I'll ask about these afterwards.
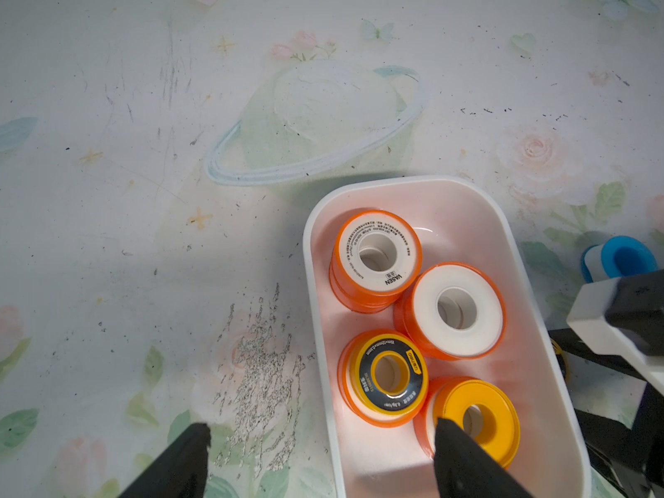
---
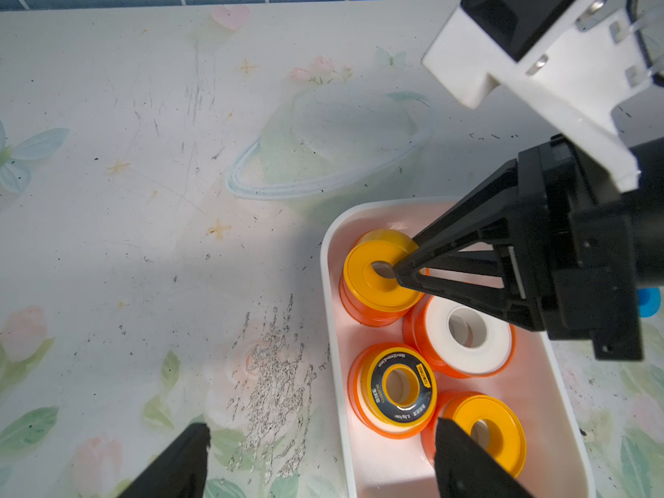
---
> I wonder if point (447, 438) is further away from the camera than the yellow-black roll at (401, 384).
no
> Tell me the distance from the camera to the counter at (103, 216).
29.0 cm
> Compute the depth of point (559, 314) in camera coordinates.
11.7 cm
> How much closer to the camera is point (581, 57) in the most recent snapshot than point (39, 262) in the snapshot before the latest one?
15.2 cm
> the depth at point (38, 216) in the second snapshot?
28.4 cm
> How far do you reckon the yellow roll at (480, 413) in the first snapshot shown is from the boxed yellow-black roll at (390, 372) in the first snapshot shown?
7.8 cm
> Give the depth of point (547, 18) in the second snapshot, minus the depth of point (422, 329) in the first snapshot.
-12.1 cm
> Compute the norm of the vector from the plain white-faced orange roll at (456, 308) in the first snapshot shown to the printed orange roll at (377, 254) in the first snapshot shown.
8.2 cm
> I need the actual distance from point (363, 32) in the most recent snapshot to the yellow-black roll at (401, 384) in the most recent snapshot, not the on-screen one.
44.4 cm
